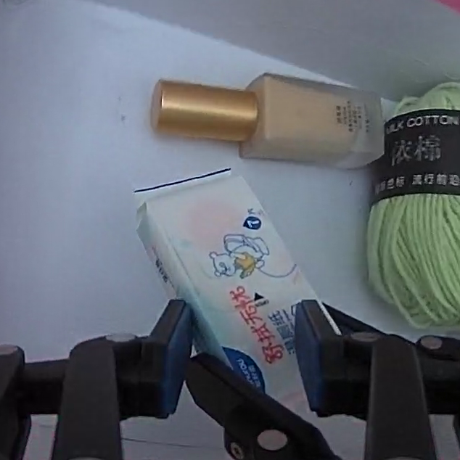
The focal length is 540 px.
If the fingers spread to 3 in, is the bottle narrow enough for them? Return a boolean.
true
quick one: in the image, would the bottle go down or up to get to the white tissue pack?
down
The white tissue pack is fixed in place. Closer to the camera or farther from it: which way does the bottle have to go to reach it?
closer
